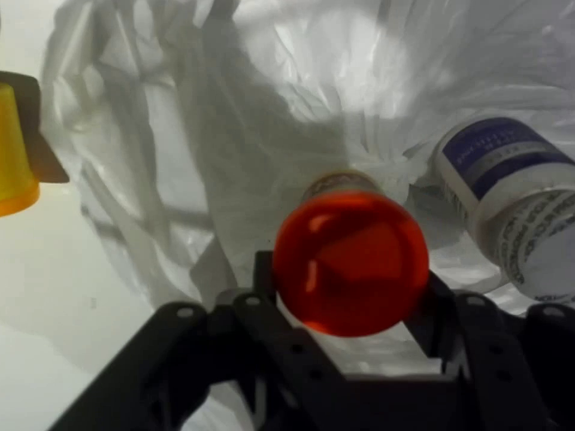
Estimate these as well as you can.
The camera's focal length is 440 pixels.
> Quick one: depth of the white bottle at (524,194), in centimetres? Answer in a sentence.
It's about 15.9 cm away.
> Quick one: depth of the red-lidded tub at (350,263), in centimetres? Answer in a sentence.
It's about 14.5 cm away.
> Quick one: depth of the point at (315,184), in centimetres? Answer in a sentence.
It's about 20.2 cm away.
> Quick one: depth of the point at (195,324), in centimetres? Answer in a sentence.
It's about 11.1 cm away.
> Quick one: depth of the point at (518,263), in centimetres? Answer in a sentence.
It's about 15.5 cm away.
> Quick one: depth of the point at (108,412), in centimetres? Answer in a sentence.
It's about 8.1 cm away.
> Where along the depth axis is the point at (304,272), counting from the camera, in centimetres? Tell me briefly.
About 14.5 cm from the camera.
